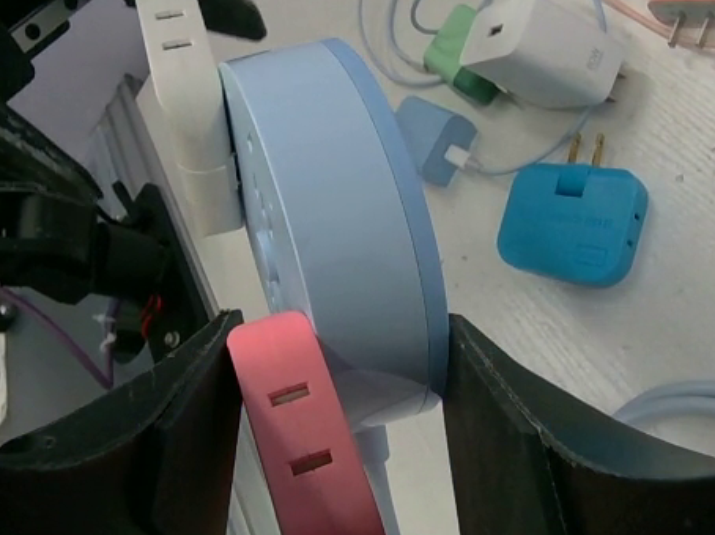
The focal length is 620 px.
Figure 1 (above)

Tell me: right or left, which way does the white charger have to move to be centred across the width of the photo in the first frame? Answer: left
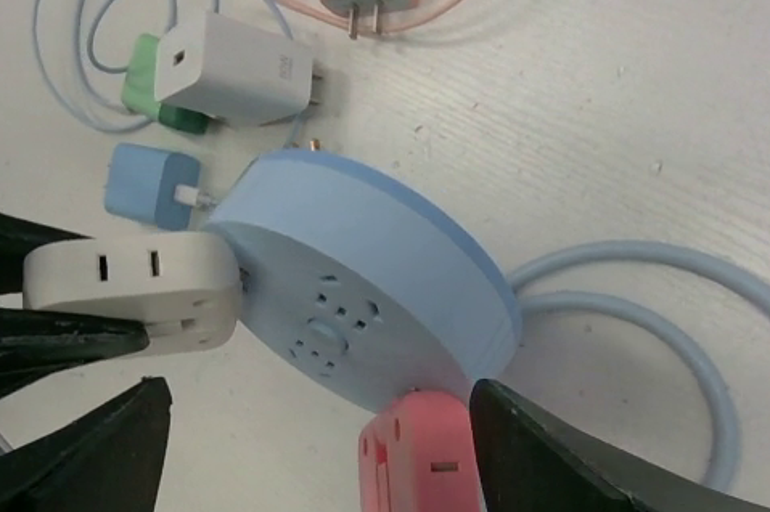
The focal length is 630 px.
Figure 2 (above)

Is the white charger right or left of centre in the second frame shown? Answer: left
